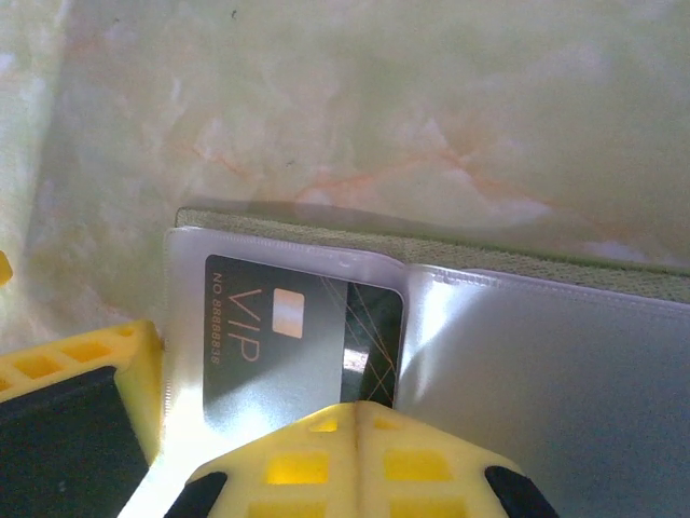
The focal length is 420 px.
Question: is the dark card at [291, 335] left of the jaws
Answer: Yes.

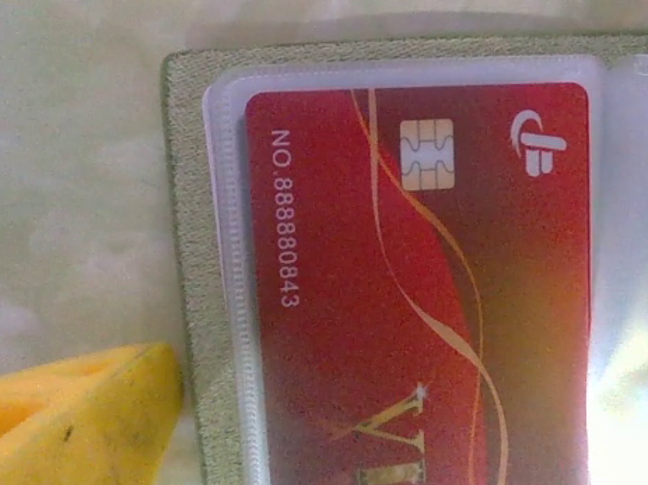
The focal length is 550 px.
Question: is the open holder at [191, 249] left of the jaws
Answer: Yes.

